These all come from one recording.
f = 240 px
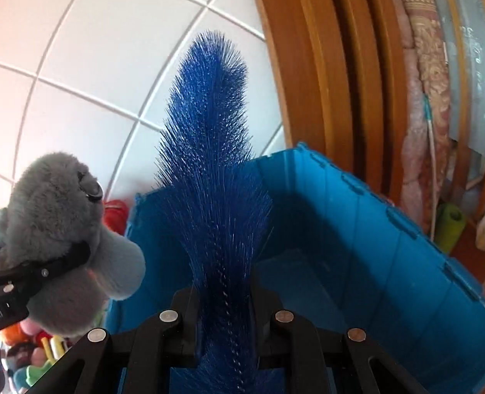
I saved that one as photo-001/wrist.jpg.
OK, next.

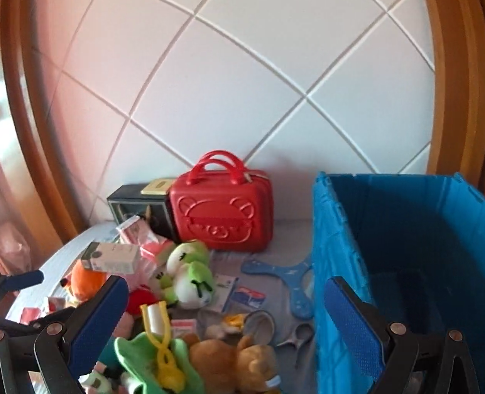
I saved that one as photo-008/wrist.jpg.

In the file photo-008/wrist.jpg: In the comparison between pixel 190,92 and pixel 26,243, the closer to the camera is pixel 190,92.
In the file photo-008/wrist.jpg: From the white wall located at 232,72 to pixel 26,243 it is 1614 millimeters.
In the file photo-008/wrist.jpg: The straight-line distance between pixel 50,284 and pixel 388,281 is 1121 millimeters.
